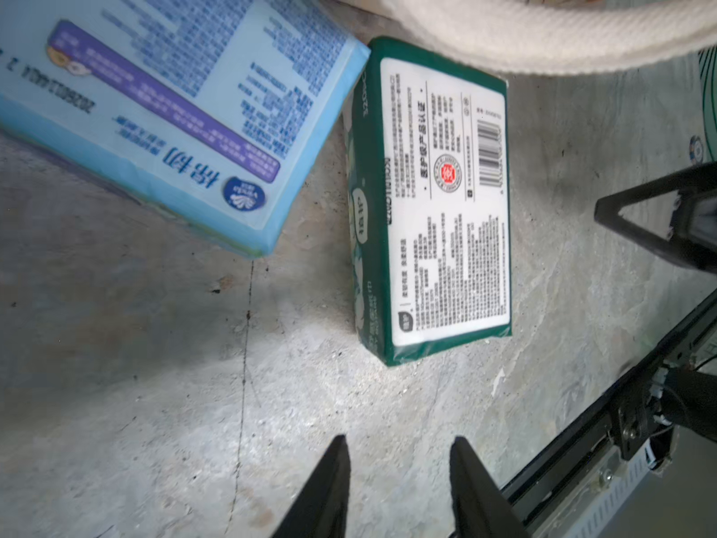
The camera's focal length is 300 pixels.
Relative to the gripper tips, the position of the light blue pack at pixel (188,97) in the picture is higher.
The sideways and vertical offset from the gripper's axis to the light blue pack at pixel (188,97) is 2.8 inches to the left and 3.6 inches up.
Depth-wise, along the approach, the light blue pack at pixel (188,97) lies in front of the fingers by 2.1 inches.
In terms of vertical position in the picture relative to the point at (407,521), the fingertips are further up.
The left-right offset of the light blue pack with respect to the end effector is 2.8 inches to the left.
